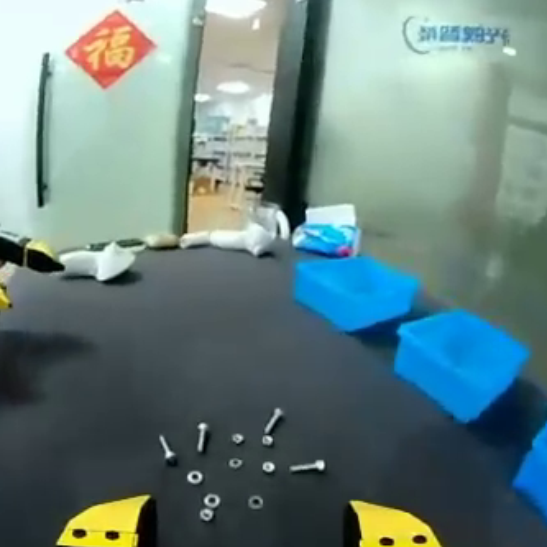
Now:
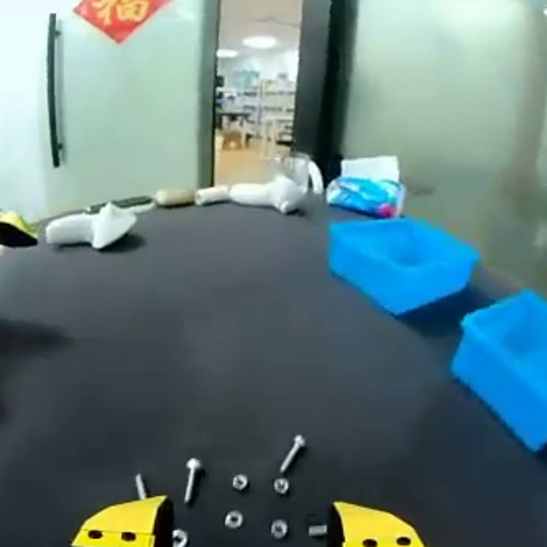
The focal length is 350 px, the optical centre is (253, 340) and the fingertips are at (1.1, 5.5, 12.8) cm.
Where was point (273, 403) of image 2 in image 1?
[254, 396]
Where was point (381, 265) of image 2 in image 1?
[338, 293]
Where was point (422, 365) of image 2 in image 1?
[371, 368]
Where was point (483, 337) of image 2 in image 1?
[419, 343]
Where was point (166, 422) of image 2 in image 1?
[162, 424]
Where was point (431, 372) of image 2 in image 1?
[378, 372]
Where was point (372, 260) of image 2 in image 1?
[329, 289]
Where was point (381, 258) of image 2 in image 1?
[338, 288]
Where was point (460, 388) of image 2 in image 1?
[402, 382]
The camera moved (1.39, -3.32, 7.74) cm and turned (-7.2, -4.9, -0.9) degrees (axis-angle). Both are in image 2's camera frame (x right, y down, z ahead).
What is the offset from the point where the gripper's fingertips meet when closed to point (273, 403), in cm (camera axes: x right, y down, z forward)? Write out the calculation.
Match in image 1: (254, 396)
Lens distortion: small
Corrected for the turn = (254, 396) rotated by (7.2, 4.9, 0.9) degrees = (283, 352)
Disparity in y = 352 - 403 = -51 px
Pixels from centre = 352 - 340 = 12 px
Depth = (focal length * move down - pixels from centre * move ahead) / disparity = (350 * (-3.32) - 12 * 7.74) / (-51) = (-1162 - 92.88) / (-51) = -1254.88 / (-51) = 24.6 cm
Right of the camera = (x - centre x) * depth / focal length = (273 - 253) * 24.6 / 350 = 1.4 cm
Down from the camera = (y - centre y) * depth / focal length = (403 - 340) * 24.6 / 350 = 4.4 cm
Offset = (right, down, depth) - fingertips = (1.4, 4.4, 24.6) - (1.1, 5.5, 12.8) = (0.3, -1.1, 11.8) cm
Is that point where the fingertips would close? no
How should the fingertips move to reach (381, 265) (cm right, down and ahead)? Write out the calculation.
Match in image 1: (338, 293)
Lens distortion: too large to triangulate
Estimated depth: about 31.9 cm
Right of the camera: about 12.5 cm
Down from the camera: about -7.4 cm
Offset = (right, down, depth) - fingertips = (12.5, -7.4, 31.9) - (1.1, 5.5, 12.8) = (11.4, -12.9, 19.1) cm
Is that point where the fingertips would close? no
